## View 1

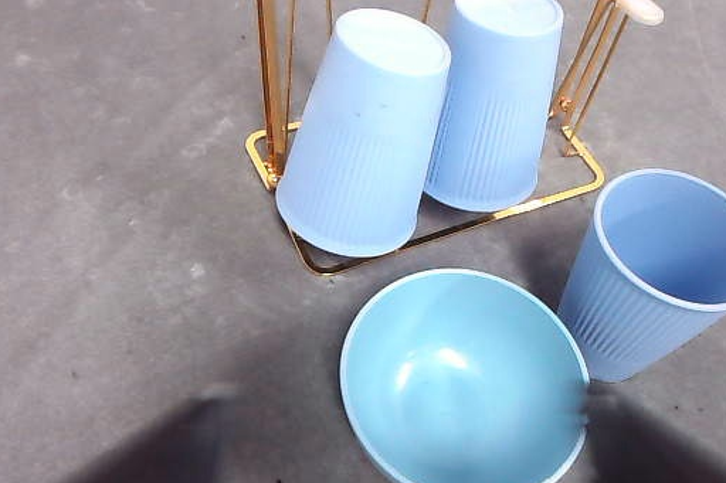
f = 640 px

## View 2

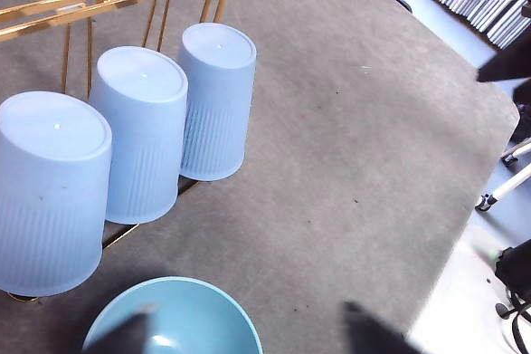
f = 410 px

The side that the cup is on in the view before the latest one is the right.
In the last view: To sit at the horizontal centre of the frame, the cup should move right.
